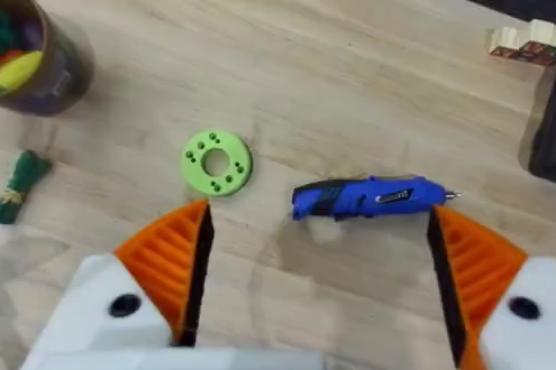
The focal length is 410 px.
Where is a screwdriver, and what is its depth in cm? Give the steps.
Position in the image: (371, 199)
Edges: (292, 202), (450, 190)
Size in the image = √((450 − 292)² + (202 − 190)²) = 158 px
True size ≈ 20.5 cm
Depth = focal length × true size ÷ size in the image = 410 × 20.5 ÷ 158 = 53.2 cm
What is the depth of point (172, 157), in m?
0.55
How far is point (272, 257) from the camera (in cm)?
55.2
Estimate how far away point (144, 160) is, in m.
0.55
